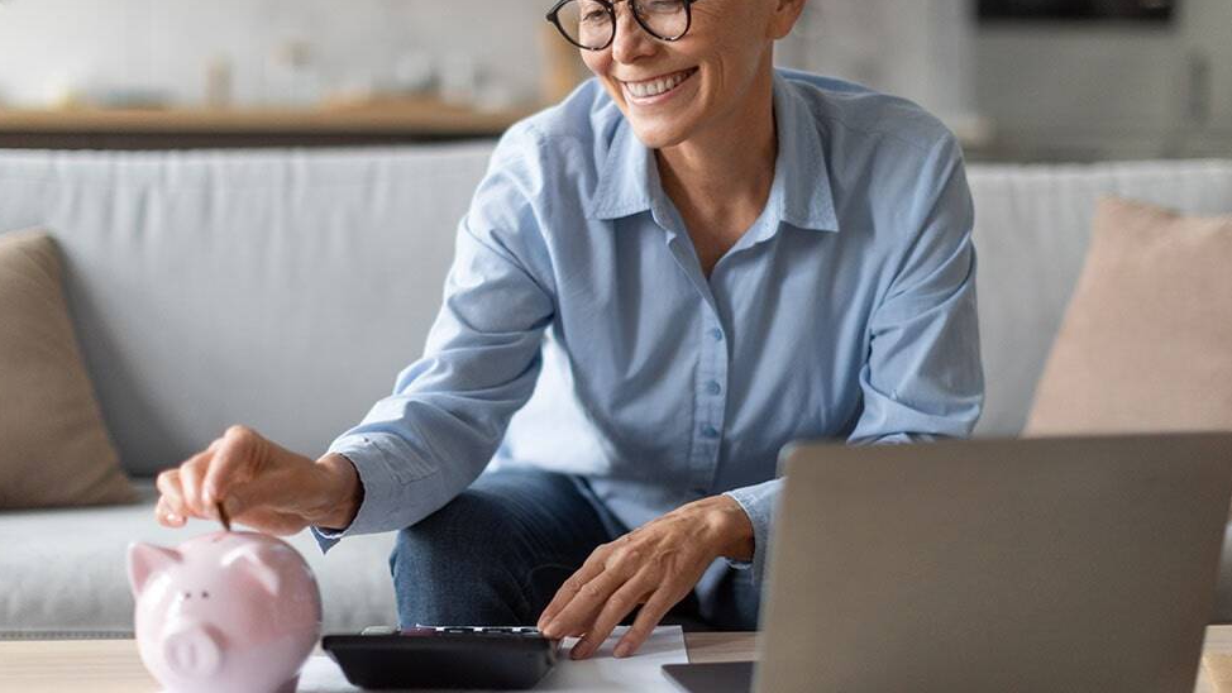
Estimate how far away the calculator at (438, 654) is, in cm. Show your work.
Endpoints: (322, 650), (557, 650)
True size ≈ 16.6 cm
Size in pixels = 557 - 322 = 235 px
Focal length ≈ 1690 px
Distance from the camera = focal length · true size / size in pixels = 1690 · 16.6 / 235 = 119.4 cm
